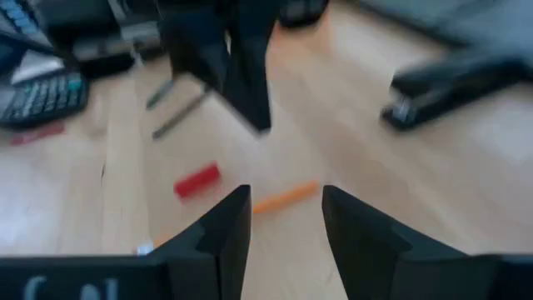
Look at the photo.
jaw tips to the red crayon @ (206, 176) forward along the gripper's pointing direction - 15.7 centimeters
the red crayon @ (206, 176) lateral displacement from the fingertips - 7.3 centimeters left
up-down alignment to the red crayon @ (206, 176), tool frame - 7.0 centimeters down
